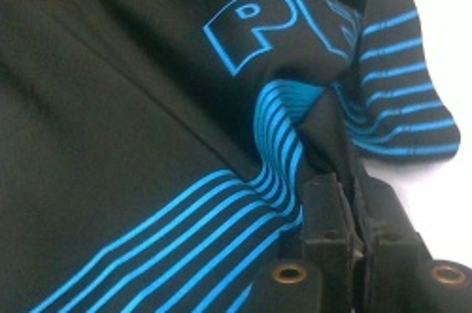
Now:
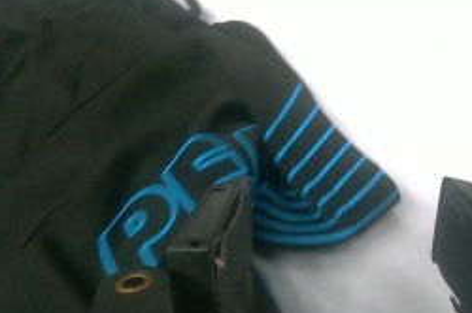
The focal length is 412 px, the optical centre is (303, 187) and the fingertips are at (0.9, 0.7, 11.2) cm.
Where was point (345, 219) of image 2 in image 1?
[401, 138]
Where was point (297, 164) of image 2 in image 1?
[377, 72]
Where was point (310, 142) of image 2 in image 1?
[399, 62]
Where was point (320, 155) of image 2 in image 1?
[402, 78]
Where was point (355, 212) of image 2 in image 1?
[413, 138]
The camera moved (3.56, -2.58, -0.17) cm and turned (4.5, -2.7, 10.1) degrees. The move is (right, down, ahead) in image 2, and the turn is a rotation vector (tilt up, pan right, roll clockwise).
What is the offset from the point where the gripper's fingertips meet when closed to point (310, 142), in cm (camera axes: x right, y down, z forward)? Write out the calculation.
In image 1: (399, 62)
Lens distortion: small
Without the rotation = (399, 62) rotated by (-4.5, 2.7, -10.1) degrees = (397, 79)
Disparity in x = 397 − 310 = 87 px
Pixels from centre = 397 − 303 = 94 px
Depth = (focal length × move right − pixels from centre × move ahead) ÷ disparity = (412 × 3.56 − 94 × (-0.17)) ÷ 87 = (1466.72 − (-15.98)) ÷ 87 = 1482.7 ÷ 87 = 17.0 cm
Right of the camera = (x − centre x) × depth ÷ focal length = (310 − 303) × 17.0 ÷ 412 = 0.3 cm
Down from the camera = (y − centre y) × depth ÷ focal length = (142 − 187) × 17.0 ÷ 412 = -1.9 cm
From the fingertips = (right, down, depth) − fingertips = (0.3, -1.9, 17.0) − (0.9, 0.7, 11.2) = (-0.6, -2.6, 5.8) cm
Between the fingers? no
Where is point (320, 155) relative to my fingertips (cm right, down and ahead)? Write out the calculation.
In image 1: (402, 78)
Lens distortion: small
Without the rotation = (402, 78) rotated by (-4.5, 2.7, -10.1) degrees = (403, 94)
Disparity in x = 403 − 320 = 83 px
Pixels from centre = 403 − 303 = 100 px
Depth = (focal length × move right − pixels from centre × move ahead) ÷ disparity = (412 × 3.56 − 100 × (-0.17)) ÷ 83 = (1466.72 − (-17)) ÷ 83 = 1483.72 ÷ 83 = 17.9 cm
Right of the camera = (x − centre x) × depth ÷ focal length = (320 − 303) × 17.9 ÷ 412 = 0.7 cm
Down from the camera = (y − centre y) × depth ÷ focal length = (155 − 187) × 17.9 ÷ 412 = -1.4 cm
From the fingertips = (right, down, depth) − fingertips = (0.7, -1.4, 17.9) − (0.9, 0.7, 11.2) = (-0.2, -2.1, 6.7) cm
Between the fingers? no
